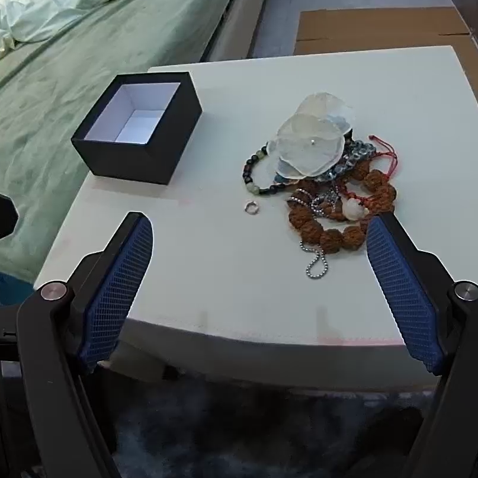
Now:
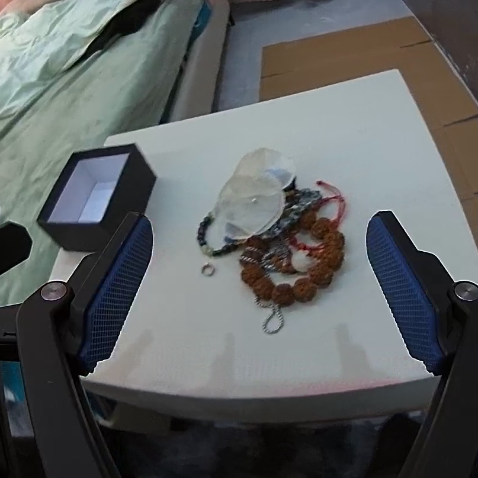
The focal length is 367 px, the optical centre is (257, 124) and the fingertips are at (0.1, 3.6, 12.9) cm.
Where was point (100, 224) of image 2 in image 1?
[145, 147]
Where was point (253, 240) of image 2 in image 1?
[305, 182]
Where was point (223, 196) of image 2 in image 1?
[281, 133]
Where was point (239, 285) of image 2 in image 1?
[285, 227]
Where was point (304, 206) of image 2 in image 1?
[359, 156]
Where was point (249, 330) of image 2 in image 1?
[292, 273]
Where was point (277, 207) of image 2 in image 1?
[335, 152]
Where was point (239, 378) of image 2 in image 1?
[278, 322]
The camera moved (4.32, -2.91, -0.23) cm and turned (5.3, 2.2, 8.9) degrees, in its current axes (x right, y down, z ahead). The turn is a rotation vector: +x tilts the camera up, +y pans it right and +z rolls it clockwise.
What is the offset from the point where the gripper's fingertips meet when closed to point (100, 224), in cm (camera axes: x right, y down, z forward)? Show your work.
Match in image 1: (145, 147)
Lens distortion: too large to triangulate
Estimated depth: about 32.0 cm
Right of the camera: about -15.0 cm
Down from the camera: about 9.7 cm
Offset = (right, down, depth) - fingertips = (-15.0, 9.7, 32.0) - (0.1, 3.6, 12.9) = (-15.1, 6.1, 19.1) cm
Between the fingers? no
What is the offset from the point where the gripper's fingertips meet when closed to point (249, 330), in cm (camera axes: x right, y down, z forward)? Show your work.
Match in image 1: (292, 273)
Lens distortion: too large to triangulate
Estimated depth: about 26.0 cm
Right of the camera: about -0.7 cm
Down from the camera: about 16.5 cm
Offset = (right, down, depth) - fingertips = (-0.7, 16.5, 26.0) - (0.1, 3.6, 12.9) = (-0.8, 12.9, 13.1) cm
Between the fingers? no
